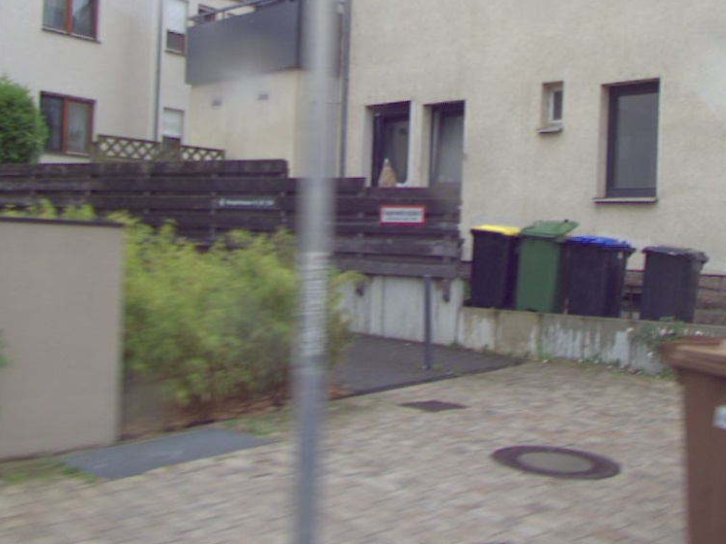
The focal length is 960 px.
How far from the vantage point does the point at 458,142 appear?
14617mm

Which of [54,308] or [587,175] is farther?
[587,175]

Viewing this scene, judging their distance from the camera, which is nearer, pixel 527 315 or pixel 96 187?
pixel 527 315

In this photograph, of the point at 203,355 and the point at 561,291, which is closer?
the point at 203,355

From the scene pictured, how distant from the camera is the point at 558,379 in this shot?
8.85 metres

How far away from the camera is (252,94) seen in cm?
1613

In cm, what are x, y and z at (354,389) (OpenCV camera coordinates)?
(-7, 93, 806)

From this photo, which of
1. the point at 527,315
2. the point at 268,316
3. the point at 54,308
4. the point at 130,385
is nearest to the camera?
the point at 54,308

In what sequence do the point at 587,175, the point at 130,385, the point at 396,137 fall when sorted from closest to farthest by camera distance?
1. the point at 130,385
2. the point at 587,175
3. the point at 396,137

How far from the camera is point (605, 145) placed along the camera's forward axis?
12.4 m

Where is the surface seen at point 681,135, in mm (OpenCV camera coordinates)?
(3807, -1576, 11509)

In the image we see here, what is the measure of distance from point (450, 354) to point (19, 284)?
19.3ft

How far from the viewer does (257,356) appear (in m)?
7.14

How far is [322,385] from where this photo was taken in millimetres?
7906

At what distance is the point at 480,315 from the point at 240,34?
759cm

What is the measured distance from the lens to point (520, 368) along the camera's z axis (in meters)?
9.41

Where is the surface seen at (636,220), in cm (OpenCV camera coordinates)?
(339, -62, 1195)

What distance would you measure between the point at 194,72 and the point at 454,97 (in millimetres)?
5516

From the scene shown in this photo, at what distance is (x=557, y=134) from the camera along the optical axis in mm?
12781

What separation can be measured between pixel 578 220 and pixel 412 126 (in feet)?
14.4

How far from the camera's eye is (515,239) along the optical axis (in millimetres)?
10857

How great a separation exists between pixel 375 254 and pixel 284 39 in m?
5.26

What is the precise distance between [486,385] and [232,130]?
937 cm
